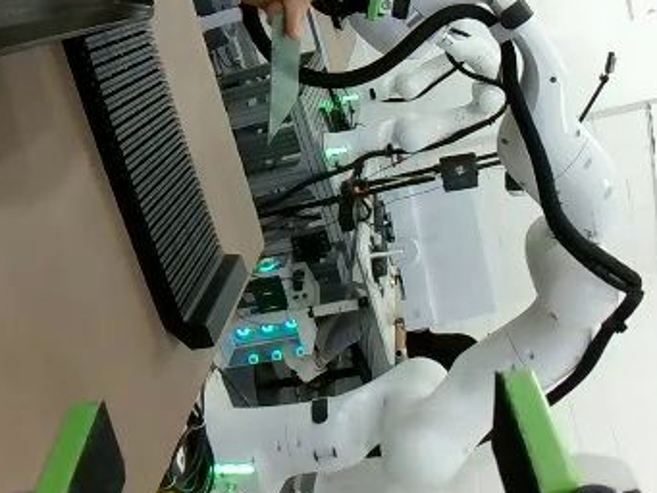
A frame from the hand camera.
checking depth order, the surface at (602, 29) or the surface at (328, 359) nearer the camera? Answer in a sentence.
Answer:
Weighing the surface at (602, 29) against the surface at (328, 359) for camera distance, the nearer is the surface at (328, 359).
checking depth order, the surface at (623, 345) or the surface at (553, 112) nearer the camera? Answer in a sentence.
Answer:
Weighing the surface at (623, 345) against the surface at (553, 112) for camera distance, the nearer is the surface at (553, 112).
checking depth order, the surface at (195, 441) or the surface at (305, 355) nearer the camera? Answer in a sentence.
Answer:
Weighing the surface at (195, 441) against the surface at (305, 355) for camera distance, the nearer is the surface at (195, 441).
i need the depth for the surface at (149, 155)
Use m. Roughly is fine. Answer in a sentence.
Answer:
Measured from the camera, the surface at (149, 155) is 0.7 m away.
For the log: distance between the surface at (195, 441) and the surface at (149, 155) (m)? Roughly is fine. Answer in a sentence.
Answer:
The actual distance between the surface at (195, 441) and the surface at (149, 155) is close to 0.5 m.
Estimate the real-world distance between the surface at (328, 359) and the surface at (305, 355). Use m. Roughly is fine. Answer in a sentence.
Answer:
The 3D distance between the surface at (328, 359) and the surface at (305, 355) comes to 0.4 m.
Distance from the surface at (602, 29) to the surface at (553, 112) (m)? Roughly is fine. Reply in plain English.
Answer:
Straight-line distance, the surface at (553, 112) to the surface at (602, 29): 3.8 m.
